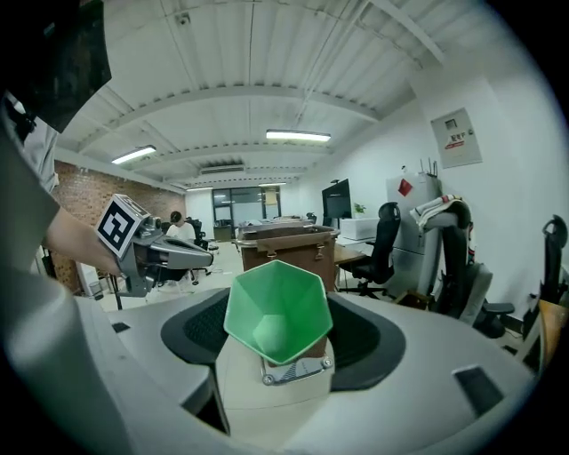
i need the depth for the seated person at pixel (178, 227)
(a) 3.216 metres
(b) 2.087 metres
(b)
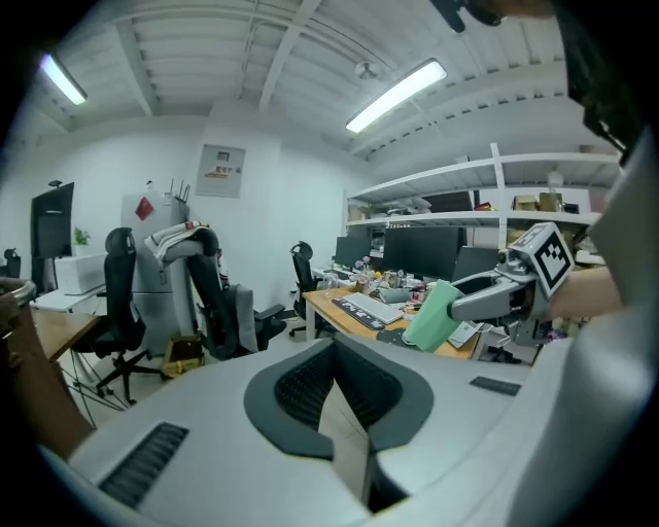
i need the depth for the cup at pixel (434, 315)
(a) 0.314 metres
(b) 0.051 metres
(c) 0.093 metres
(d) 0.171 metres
(d)
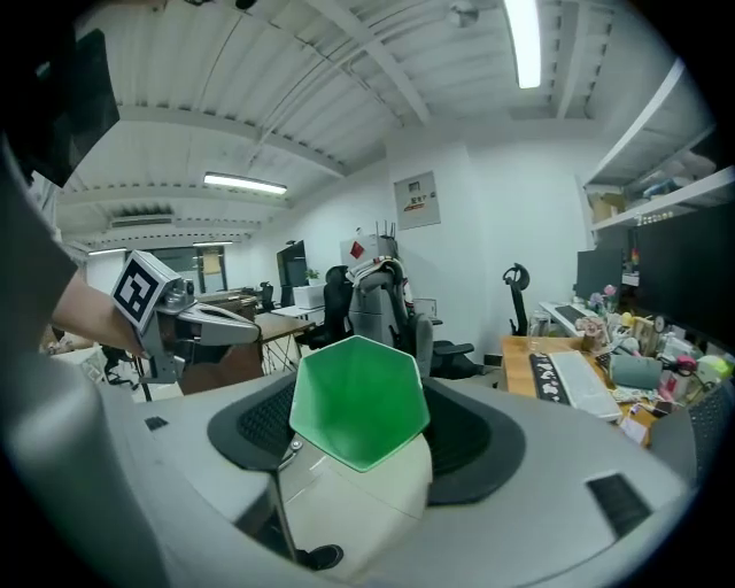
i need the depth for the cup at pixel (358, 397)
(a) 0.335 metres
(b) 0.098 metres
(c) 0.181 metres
(b)
